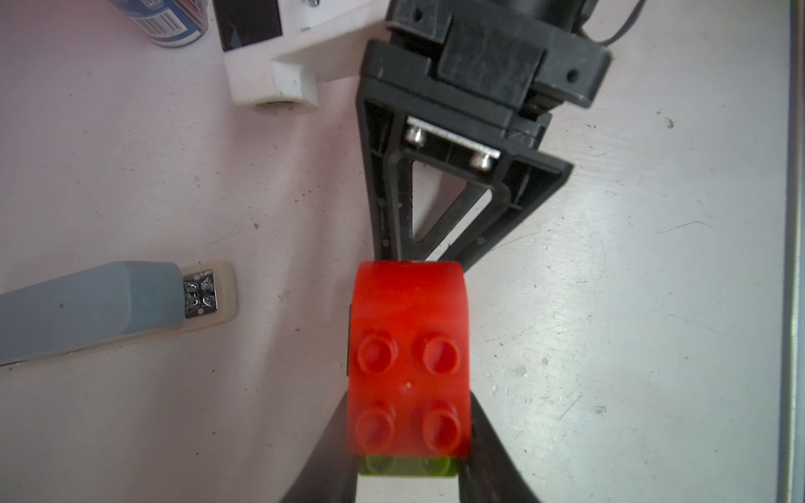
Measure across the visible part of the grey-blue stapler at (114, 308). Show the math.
True span ≈ 3.6 cm
Endpoints: (106, 263), (121, 342)
Apparent span = sqrt((121 - 106)^2 + (342 - 263)^2) = 80 px
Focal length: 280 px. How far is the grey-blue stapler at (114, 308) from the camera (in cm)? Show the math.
Depth = focal length * true span / apparent span = 280 * 3.6 / 80 = 12.6 cm
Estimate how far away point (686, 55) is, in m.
0.204
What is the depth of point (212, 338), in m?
0.191
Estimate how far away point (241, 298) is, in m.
0.194
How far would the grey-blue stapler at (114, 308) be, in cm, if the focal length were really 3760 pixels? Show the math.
Depth = focal length * true span / apparent span = 3760 * 3.6 / 80 = 169.2 cm
